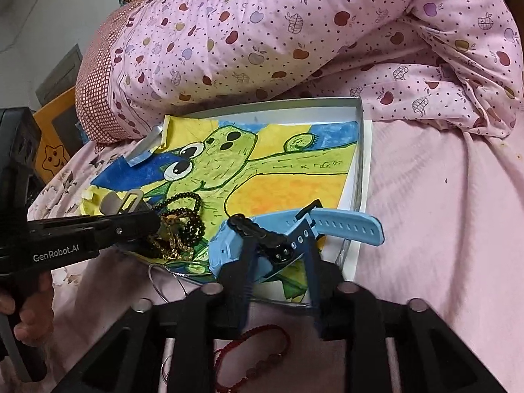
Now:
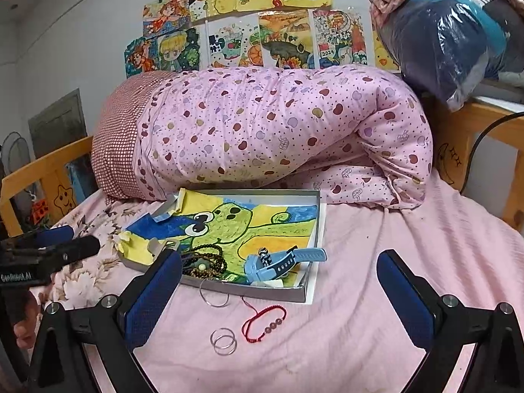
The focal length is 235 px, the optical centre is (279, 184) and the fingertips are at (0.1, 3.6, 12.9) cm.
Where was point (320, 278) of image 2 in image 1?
[364, 265]
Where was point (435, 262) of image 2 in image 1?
out of view
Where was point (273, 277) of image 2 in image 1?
[266, 274]
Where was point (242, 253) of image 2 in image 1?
[230, 207]
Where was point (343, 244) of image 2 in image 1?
[405, 191]
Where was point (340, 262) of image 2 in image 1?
[403, 228]
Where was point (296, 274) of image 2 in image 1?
[320, 254]
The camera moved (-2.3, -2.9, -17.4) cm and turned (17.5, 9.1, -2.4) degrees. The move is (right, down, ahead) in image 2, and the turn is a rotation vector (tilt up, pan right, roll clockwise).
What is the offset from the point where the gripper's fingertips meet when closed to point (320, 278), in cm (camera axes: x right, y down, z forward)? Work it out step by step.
In image 1: (364, 265)
Lens distortion: significant, but it mostly cancels in the depth
Corrected for the turn = (364, 265) rotated by (-17.5, -9.1, 2.4) degrees = (329, 355)
Disparity in y = 355 − 278 = 77 px
Pixels from centre = 355 − 184 = 171 px
Depth = (focal length × move down − pixels from centre × move ahead) ÷ disparity = (235 × (-2.9) − 171 × (-17.4)) ÷ 77 = (-681.5 − (-2975.4)) ÷ 77 = 2293.9 ÷ 77 = 29.8 cm
Right of the camera ≈ 5.6 cm
Down from the camera ≈ 12.8 cm
Offset = (right, down, depth) − fingertips = (5.6, 12.8, 29.8) − (0.1, 3.6, 12.9) = (5.5, 9.2, 16.9) cm
Between the fingers? no
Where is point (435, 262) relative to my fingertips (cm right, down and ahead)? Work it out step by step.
In image 1: out of view, so can't triangulate
Depth ≈ 26.1 cm
Right of the camera ≈ 21.8 cm
Down from the camera ≈ 10.9 cm
Offset = (right, down, depth) − fingertips = (21.8, 10.9, 26.1) − (0.1, 3.6, 12.9) = (21.7, 7.3, 13.2) cm
Between the fingers? no
